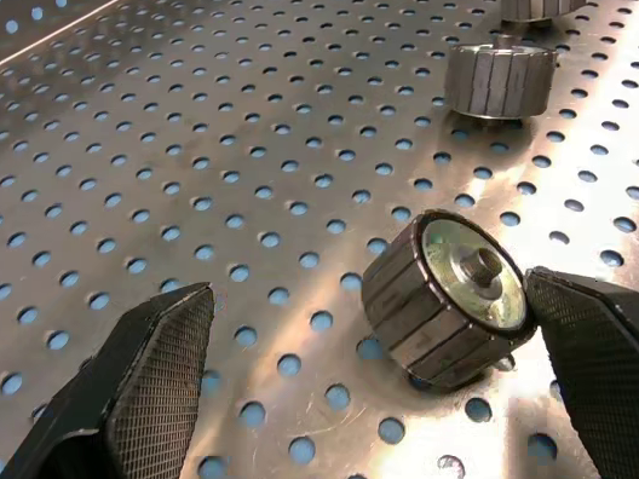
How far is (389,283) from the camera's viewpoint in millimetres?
115

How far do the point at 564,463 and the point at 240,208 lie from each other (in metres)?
0.128

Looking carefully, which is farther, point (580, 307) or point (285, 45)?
point (285, 45)

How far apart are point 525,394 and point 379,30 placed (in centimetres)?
20.1

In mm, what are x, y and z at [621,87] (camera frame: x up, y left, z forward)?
(68, -135, 208)

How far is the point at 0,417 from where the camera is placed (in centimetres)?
13.6

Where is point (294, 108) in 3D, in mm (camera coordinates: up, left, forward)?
(60, 11, 215)

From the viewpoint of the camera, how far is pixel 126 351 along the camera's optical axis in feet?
0.241

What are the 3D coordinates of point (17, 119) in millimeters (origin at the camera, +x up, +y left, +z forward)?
(59, 147, 228)

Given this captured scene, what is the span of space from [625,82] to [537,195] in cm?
9.2

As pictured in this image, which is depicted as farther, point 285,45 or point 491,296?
point 285,45

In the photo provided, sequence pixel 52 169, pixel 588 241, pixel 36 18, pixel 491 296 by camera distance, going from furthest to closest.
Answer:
pixel 36 18 > pixel 52 169 > pixel 588 241 > pixel 491 296

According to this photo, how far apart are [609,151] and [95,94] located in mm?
234

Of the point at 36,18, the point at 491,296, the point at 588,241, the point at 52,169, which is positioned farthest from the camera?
the point at 36,18

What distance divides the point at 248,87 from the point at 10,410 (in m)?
0.164

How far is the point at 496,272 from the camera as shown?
0.110 meters

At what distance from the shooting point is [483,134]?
19.5 cm

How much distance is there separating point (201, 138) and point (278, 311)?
96 millimetres

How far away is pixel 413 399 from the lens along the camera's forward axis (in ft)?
0.422

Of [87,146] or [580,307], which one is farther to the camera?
[87,146]

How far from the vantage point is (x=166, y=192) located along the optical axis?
0.191 meters

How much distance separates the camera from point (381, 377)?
0.133 m

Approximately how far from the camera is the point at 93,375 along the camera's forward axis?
0.229ft
